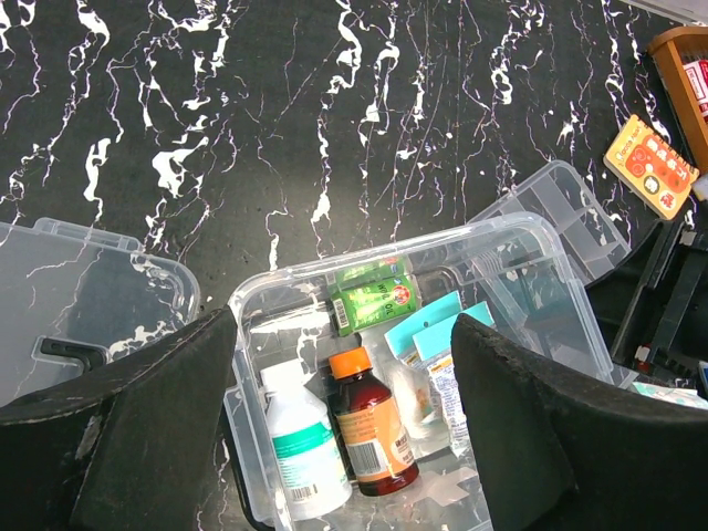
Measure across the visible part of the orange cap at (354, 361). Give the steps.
True size ≈ 2.7 cm
Edges: (332, 369), (368, 357)
Apparent size = √((368 - 332)² + (369 - 357)²) = 38 px
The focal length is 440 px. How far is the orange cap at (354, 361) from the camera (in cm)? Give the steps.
Distance from the camera = focal length × true size / apparent size = 440 × 2.7 / 38 = 31.3 cm
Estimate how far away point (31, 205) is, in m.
0.308
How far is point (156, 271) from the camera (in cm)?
32.1
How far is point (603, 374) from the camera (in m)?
0.265
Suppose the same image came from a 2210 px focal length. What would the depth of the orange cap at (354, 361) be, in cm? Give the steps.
Distance from the camera = focal length × true size / apparent size = 2210 × 2.7 / 38 = 157.0 cm
